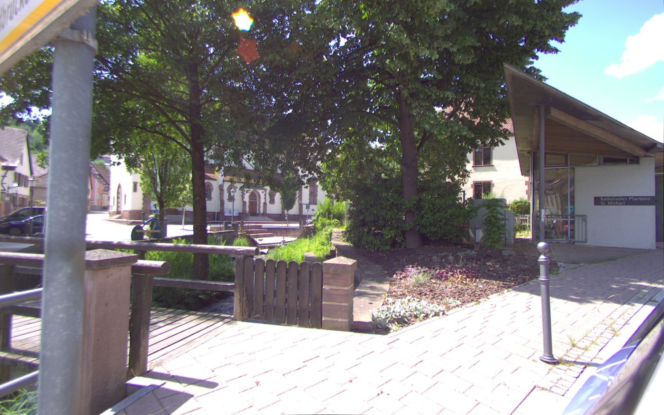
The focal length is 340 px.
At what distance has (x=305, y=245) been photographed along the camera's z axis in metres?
21.3

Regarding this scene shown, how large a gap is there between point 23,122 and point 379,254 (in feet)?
31.1

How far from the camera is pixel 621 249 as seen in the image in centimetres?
1110

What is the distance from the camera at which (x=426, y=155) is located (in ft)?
55.5

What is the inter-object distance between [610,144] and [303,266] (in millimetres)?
12522

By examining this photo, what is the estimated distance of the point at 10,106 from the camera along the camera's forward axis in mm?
7153

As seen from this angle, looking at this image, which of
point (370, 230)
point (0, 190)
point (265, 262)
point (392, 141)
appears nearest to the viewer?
point (370, 230)

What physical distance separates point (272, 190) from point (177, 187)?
1137cm

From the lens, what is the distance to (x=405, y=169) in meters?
11.4

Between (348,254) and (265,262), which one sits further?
(265,262)

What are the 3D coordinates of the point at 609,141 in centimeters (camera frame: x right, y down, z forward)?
(947, -199, 1152)

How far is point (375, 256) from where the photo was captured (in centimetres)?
1050

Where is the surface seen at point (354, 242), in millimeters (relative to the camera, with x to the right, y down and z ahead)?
(1124, 1583, 14489)

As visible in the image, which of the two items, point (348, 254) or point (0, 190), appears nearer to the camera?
point (348, 254)

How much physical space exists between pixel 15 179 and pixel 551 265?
186 ft

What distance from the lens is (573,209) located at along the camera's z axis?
43.7ft

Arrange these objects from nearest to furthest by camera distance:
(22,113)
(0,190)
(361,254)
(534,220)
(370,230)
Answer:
(22,113)
(361,254)
(370,230)
(534,220)
(0,190)

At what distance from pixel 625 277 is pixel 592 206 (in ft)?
25.5

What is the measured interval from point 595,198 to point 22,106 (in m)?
17.6

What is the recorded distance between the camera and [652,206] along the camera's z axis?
12064mm

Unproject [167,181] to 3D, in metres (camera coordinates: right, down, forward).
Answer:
(-10.78, -1.43, 23.15)

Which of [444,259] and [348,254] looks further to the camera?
[348,254]

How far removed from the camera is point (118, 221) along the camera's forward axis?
45228 millimetres
